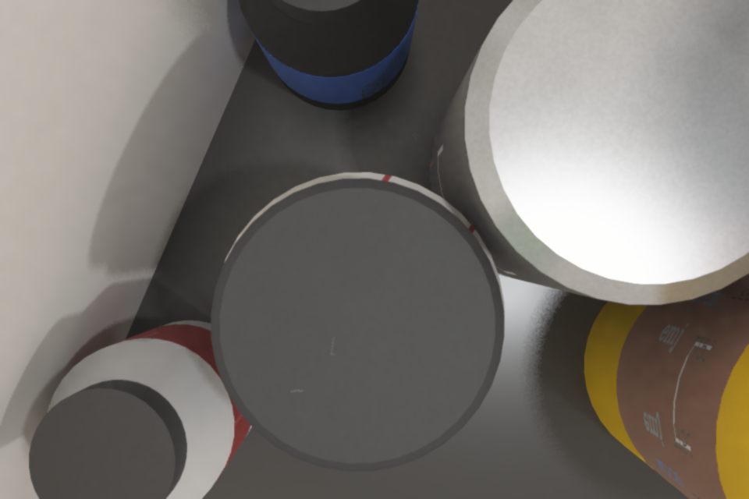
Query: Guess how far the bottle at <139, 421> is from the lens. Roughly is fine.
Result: 20 cm
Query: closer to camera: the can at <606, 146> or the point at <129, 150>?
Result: The can at <606, 146>
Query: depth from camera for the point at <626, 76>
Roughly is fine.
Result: 18 cm
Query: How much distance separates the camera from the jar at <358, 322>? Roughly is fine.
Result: 19 cm
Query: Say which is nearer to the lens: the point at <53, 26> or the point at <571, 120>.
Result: The point at <53, 26>
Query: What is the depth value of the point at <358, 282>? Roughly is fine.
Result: 19 cm
